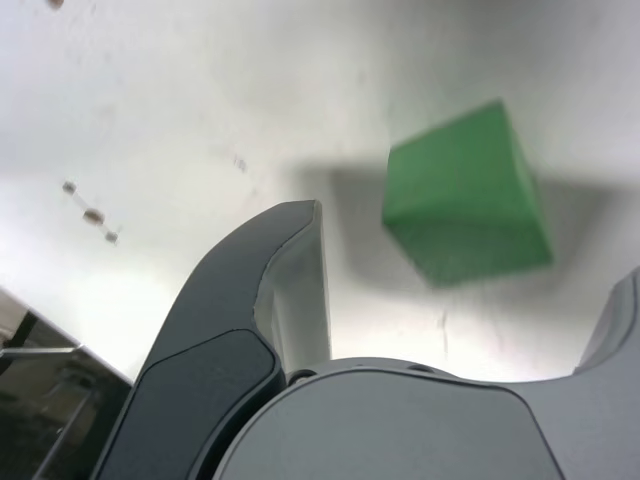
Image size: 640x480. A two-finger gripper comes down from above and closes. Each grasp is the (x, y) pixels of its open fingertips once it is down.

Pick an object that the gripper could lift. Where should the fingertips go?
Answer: [[376, 218], [586, 159]]

